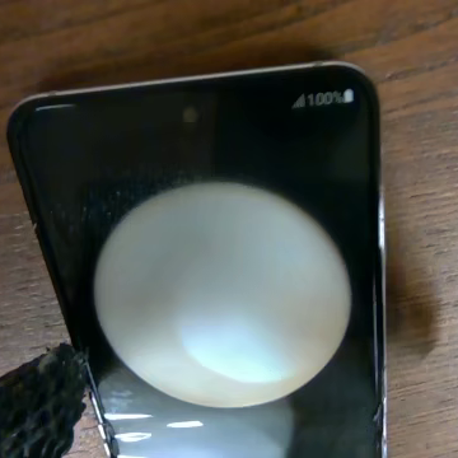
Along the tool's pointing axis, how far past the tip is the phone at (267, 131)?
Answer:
approximately 0.9 centimeters
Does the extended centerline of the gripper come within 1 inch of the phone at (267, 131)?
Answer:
no
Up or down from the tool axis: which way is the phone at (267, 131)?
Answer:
up
